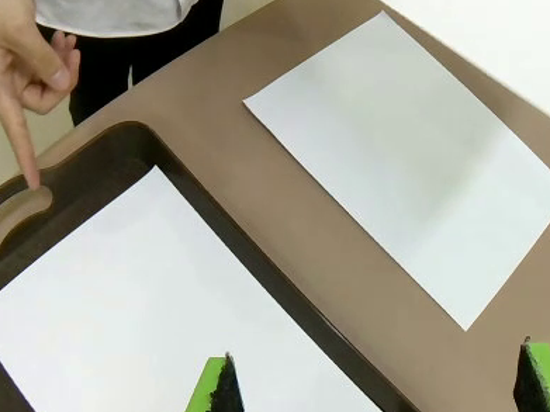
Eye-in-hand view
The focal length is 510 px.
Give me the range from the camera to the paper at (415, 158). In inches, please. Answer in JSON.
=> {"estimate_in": 19.4}
